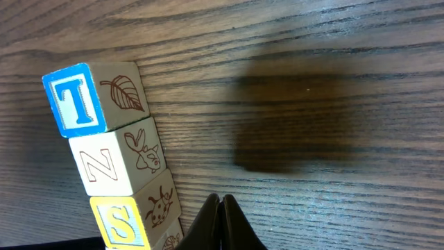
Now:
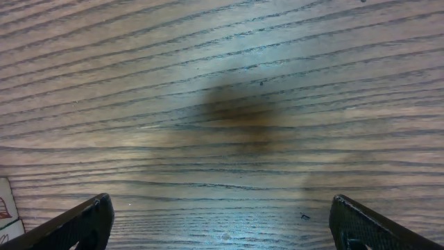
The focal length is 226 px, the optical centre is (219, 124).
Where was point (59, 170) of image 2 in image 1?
[201, 44]
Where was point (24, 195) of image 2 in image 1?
[156, 84]
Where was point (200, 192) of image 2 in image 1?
out of view
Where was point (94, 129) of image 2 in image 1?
out of view
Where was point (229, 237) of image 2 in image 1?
out of view
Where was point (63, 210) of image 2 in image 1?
[205, 103]
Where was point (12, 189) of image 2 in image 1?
[142, 77]
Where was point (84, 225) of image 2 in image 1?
on the gripper
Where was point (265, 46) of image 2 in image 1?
out of view
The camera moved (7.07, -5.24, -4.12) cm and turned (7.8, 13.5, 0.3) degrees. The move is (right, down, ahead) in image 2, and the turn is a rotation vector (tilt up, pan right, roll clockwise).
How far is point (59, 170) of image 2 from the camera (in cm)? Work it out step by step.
Same point in image 1: (201, 44)
Lens distortion: small
Without the rotation = (201, 44) rotated by (-7.8, -13.5, -0.3) degrees = (147, 75)
Disparity in y = 75 - 170 = -95 px
Pixels from centre = 75 - 124 = -49 px
Depth = (focal length * move down - pixels from centre * move ahead) / disparity = (226 * (-5.24) - (-49) * (-4.12)) / (-95) = (-1184.24 - 201.88) / (-95) = -1386.12 / (-95) = 14.6 cm
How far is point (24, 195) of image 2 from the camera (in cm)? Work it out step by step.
Same point in image 1: (156, 84)
Lens distortion: small
Without the rotation = (156, 84) rotated by (-7.8, -13.5, -0.3) degrees = (95, 113)
Disparity in y = 113 - 195 = -82 px
Pixels from centre = 113 - 124 = -11 px
Depth = (focal length * move down - pixels from centre * move ahead) / disparity = (226 * (-5.24) - (-11) * (-4.12)) / (-82) = (-1184.24 - 45.32) / (-82) = -1229.56 / (-82) = 15.0 cm
